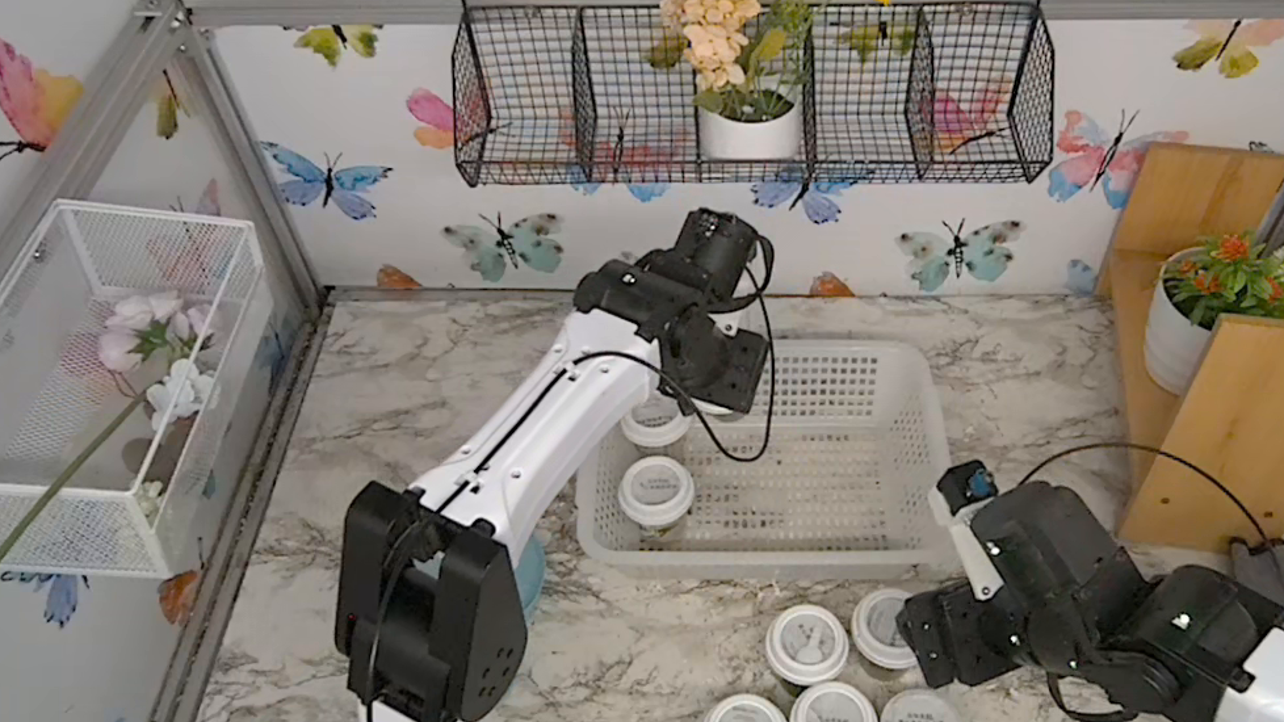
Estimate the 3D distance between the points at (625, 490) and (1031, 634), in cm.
43.9
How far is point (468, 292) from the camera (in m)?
1.267
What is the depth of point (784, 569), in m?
0.993
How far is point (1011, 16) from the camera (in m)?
0.949
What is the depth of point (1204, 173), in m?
1.080
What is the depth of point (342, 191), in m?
1.155
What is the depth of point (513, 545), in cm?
55.7
